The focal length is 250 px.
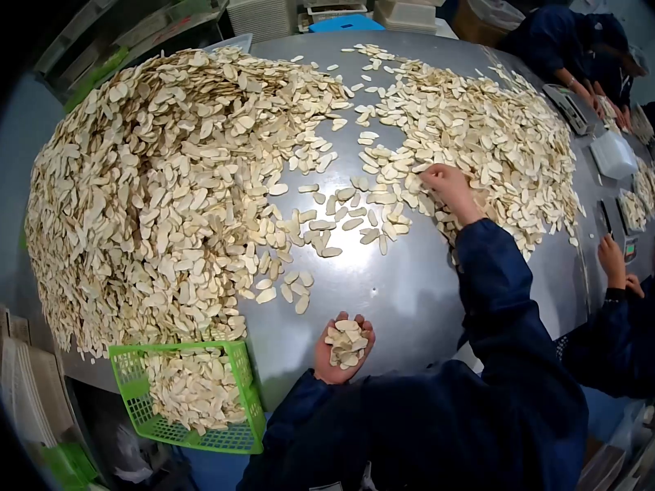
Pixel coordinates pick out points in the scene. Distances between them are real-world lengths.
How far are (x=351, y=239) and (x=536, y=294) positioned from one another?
17.66 inches

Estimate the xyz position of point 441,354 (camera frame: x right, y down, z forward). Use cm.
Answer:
(21.5, 20.9, 41.6)

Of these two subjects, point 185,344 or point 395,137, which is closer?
point 185,344

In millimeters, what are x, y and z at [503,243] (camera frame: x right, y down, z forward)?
(285, -7, 338)

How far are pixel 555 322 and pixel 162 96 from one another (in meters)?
0.94

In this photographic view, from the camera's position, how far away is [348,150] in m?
0.52

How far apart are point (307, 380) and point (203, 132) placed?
1.618ft

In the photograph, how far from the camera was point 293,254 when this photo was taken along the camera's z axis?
1.578 feet

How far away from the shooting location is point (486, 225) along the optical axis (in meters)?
0.35

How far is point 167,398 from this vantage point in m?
0.37

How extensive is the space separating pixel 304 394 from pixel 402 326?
0.710 feet

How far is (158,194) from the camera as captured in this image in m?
0.36

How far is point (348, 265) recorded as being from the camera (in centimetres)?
46.9

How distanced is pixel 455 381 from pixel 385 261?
0.26 m

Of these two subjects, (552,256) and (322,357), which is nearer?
(322,357)

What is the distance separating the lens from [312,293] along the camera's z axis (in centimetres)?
46.2

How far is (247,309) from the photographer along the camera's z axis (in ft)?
1.53

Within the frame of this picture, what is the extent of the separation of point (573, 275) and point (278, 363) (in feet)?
2.53

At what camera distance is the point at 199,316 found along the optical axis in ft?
1.35

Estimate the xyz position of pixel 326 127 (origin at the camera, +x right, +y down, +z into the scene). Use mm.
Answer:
(-8, -273, 537)

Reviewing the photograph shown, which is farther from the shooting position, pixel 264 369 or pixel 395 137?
pixel 395 137
